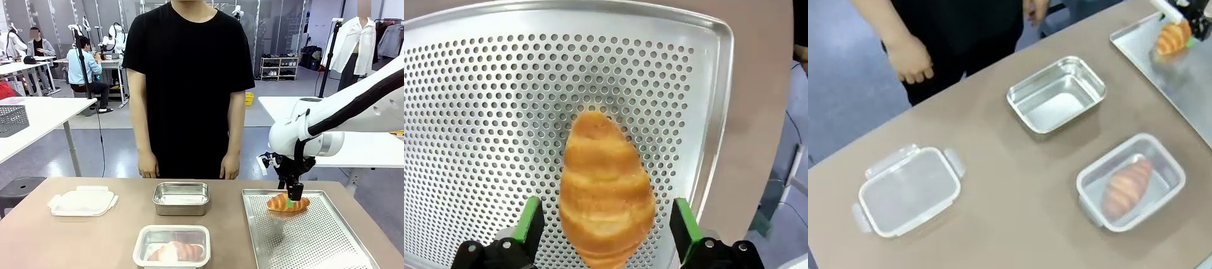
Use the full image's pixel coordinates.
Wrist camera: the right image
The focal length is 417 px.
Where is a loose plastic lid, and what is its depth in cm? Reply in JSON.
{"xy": [909, 204], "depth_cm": 78.0}
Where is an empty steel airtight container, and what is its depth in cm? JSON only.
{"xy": [1057, 96], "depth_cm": 87.7}
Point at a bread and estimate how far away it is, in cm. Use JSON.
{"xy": [1170, 40], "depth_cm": 88.7}
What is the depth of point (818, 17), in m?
2.17
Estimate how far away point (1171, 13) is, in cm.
74.7
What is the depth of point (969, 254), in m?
0.75
